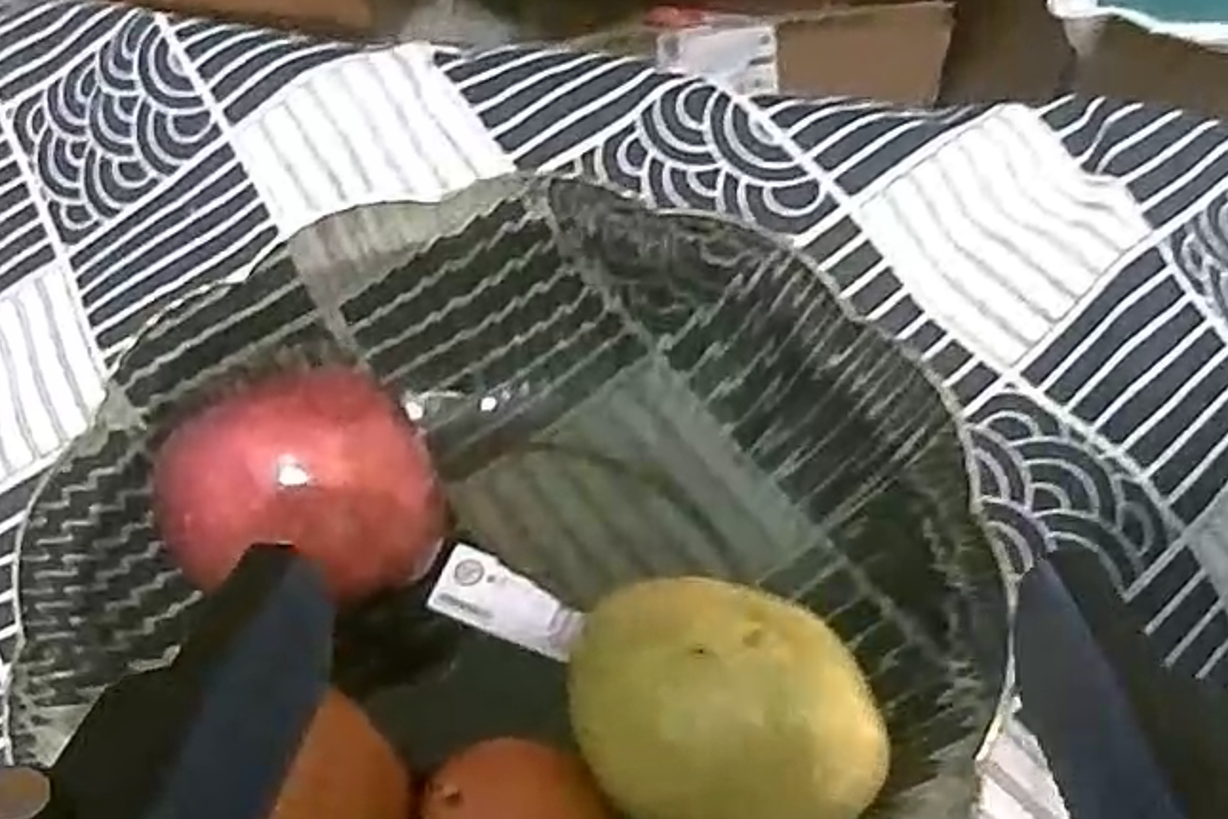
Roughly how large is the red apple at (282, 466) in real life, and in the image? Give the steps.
True size ~ 5.4 cm
Opposite edges: (251, 381), (331, 594)
Size in the image = sqrt((331 - 251)**2 + (594 - 381)**2) = 228 px
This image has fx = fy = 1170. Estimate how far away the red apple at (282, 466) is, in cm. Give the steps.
Distance = focal length * true size / size in the image = 1170 * 5.4 / 228 = 27.7 cm
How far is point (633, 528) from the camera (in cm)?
31.6
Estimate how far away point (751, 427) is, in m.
0.33
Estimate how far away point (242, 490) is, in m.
0.26
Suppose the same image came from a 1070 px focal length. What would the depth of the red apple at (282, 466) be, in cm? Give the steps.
Distance = focal length * true size / size in the image = 1070 * 5.4 / 228 = 25.3 cm
